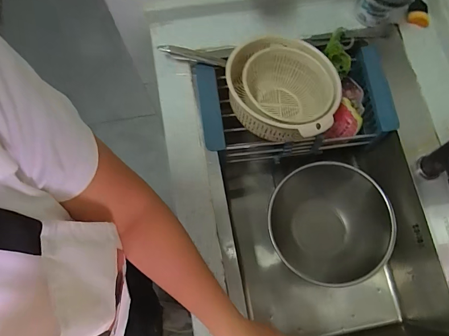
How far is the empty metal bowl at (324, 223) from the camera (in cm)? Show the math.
Opposite edges: (267, 223), (396, 223)
Real size ≈ 28.6 cm
Apparent size = 396 - 267 = 129 px
Focal length ≈ 320 px
Distance = focal length × real size / apparent size = 320 × 28.6 / 129 = 70.9 cm
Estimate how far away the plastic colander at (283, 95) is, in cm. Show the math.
Opposite edges: (227, 87), (341, 87)
Real size ≈ 21.4 cm
Apparent size = 341 - 227 = 114 px
Distance = focal length × real size / apparent size = 320 × 21.4 / 114 = 60.1 cm
